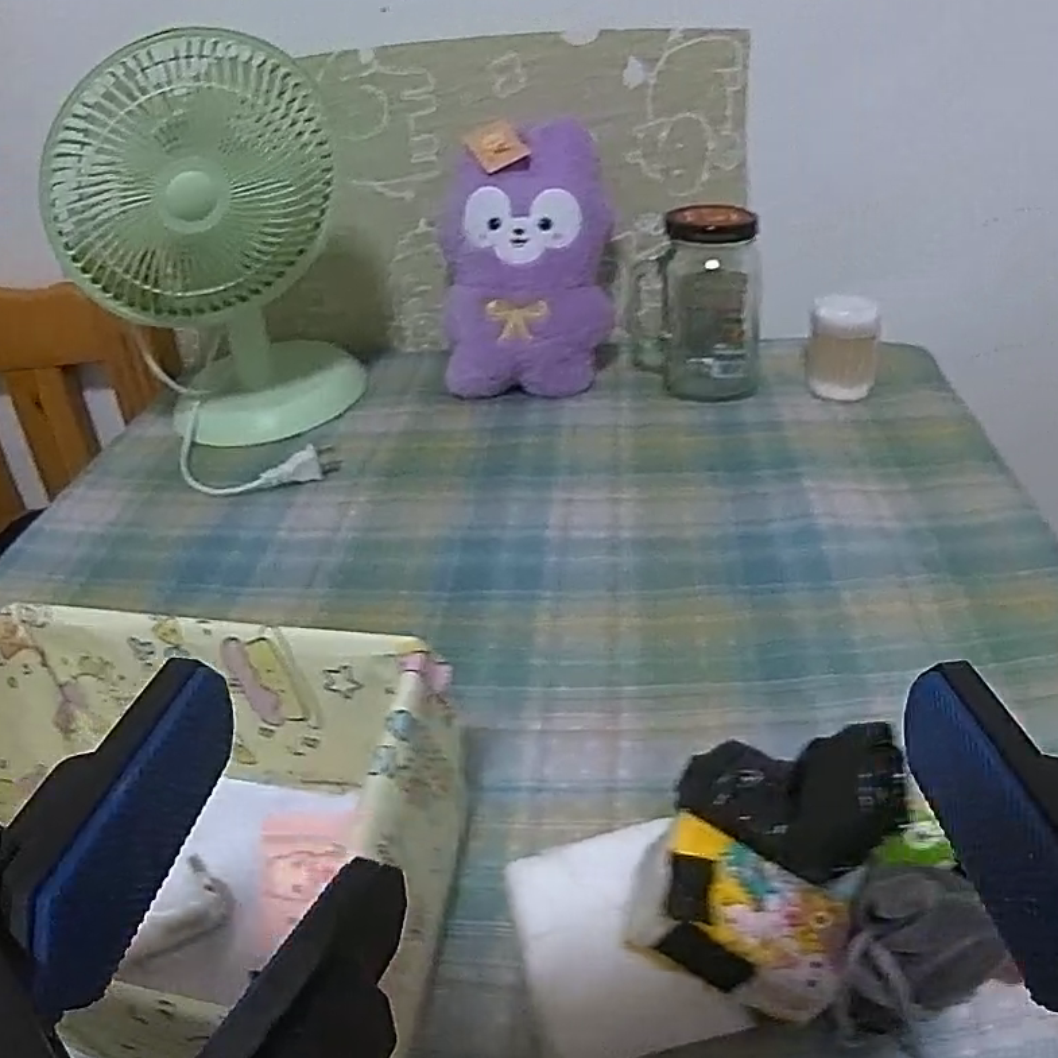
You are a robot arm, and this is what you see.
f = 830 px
Input: To get to the purple plush in this view, which way must the green desk fan slide, left or right?
(A) right
(B) left
Output: A
Input: width of the purple plush more than 77 millimetres?
(A) Yes
(B) No
Output: A
